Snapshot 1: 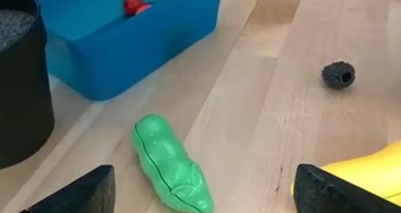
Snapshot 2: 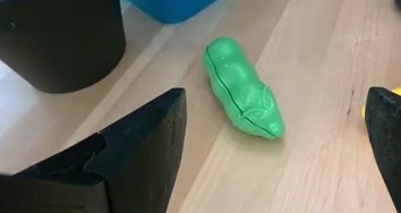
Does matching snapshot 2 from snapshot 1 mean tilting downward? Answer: yes
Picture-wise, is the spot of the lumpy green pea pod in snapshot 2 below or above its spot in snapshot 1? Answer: above
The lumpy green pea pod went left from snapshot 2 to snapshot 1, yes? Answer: yes
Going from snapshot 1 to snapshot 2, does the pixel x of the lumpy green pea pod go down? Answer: no
